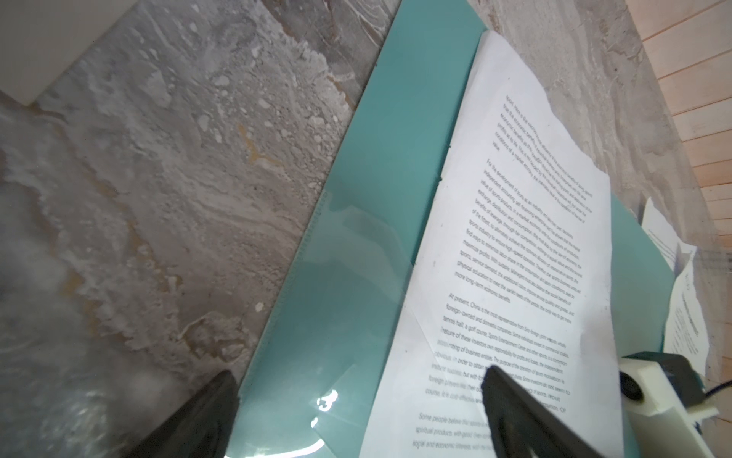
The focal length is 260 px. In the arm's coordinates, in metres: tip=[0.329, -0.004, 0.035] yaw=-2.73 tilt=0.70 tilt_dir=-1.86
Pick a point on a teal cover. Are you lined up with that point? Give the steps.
Teal cover: at (313, 374)
Going straight down, the gripper lands at: (330, 356)
Gap right in the picture ≈ -0.007 m
Gap up in the picture ≈ -0.006 m
Picture right, in the arm's axes = (cos(yaw), sin(yaw)) = (cos(-2.73), sin(-2.73)) = (-0.916, -0.400)
Picture up, in the arm's axes = (-sin(yaw), cos(yaw)) = (0.400, -0.916)
Move = gap right * picture right + gap up * picture up = -0.007 * (-0.916, -0.400) + (-0.006) * (0.400, -0.916) = (0.004, 0.008) m
Goal = tip + move = (0.329, -0.004) + (0.004, 0.008) = (0.333, 0.004) m
Length of the move = sqrt(0.004^2 + 0.008^2) = 0.009 m
Lined up (within 0.02 m)? 0.009 < 0.02, so yes
